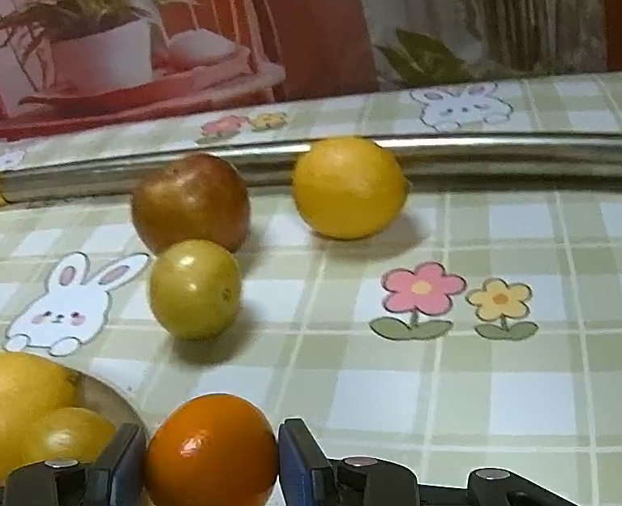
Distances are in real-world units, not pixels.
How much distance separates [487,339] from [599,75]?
323 mm

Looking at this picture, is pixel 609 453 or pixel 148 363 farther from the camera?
pixel 148 363

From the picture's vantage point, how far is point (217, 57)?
2.348 ft

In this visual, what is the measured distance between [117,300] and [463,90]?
32.3cm

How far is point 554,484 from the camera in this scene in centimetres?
19.7

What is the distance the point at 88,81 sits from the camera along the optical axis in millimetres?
746

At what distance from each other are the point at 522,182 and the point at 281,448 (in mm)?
269

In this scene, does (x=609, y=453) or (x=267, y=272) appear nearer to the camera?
(x=609, y=453)

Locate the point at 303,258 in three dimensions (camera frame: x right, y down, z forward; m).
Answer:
(-0.004, 0.003, 0.337)

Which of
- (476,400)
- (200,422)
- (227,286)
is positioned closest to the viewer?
(200,422)

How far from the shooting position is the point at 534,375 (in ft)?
0.79

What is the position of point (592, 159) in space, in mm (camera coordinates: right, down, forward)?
(165, -55, 324)

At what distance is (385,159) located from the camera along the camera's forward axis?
0.32 metres

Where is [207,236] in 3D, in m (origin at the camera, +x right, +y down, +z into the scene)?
(-0.055, -0.009, 0.321)

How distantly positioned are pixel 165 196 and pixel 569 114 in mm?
294

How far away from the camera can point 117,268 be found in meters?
0.37

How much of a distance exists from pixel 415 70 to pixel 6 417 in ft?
2.01

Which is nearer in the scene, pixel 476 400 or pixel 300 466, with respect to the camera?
pixel 300 466

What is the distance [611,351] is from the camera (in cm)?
23.8

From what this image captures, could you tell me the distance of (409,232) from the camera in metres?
0.33

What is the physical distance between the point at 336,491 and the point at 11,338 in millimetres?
292

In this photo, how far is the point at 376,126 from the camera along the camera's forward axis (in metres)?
0.45

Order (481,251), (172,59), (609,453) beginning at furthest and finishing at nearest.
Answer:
1. (172,59)
2. (481,251)
3. (609,453)
